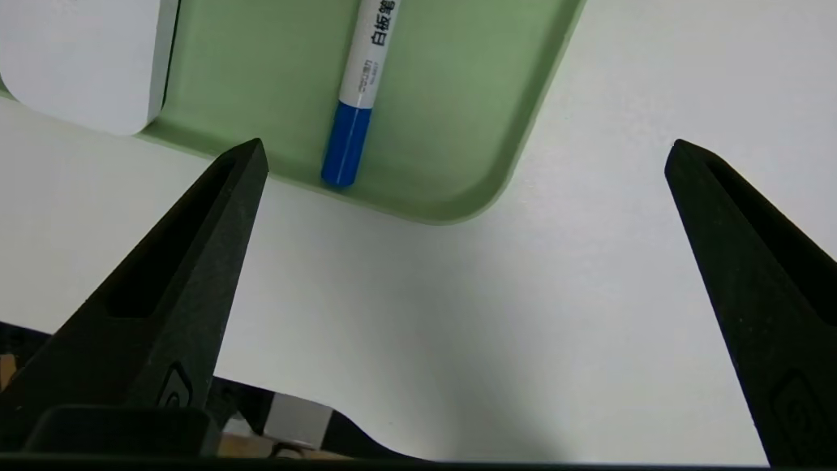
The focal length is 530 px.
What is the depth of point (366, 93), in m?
0.228
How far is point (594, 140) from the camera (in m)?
0.250
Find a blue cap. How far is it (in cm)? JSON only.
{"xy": [347, 136], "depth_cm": 23.5}
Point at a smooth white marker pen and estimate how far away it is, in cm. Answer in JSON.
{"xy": [358, 102], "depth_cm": 22.8}
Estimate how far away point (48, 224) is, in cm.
26.6
